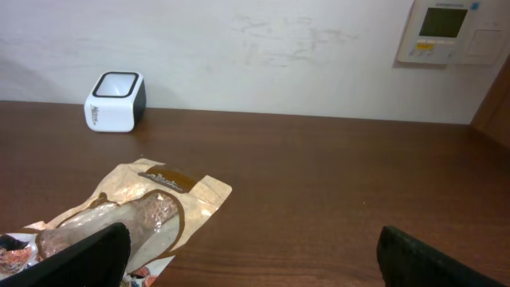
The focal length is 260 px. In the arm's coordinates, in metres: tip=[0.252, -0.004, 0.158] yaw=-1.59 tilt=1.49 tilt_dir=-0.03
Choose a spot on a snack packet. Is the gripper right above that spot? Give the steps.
Snack packet: pixel (147, 196)
Where the gripper would land: below the picture
Error right in the picture ≈ -0.119 m
Error up in the picture ≈ 0.172 m
Picture right, in the arm's axes = (cos(yaw), sin(yaw)) = (cos(-1.59), sin(-1.59)) = (-0.019, -1.000)
Picture up, in the arm's axes = (-sin(yaw), cos(yaw)) = (1.000, -0.019)
Move = error right * picture right + error up * picture up = -0.119 * (-0.019, -1.000) + 0.172 * (1.000, -0.019) = (0.174, 0.116) m
New position = tip + move = (0.252, -0.004) + (0.174, 0.116) = (0.426, 0.112) m
Distance to move = sqrt(0.174^2 + 0.116^2) = 0.209 m
Lined up (within 0.02 m)? 0.209 >= 0.02, so no
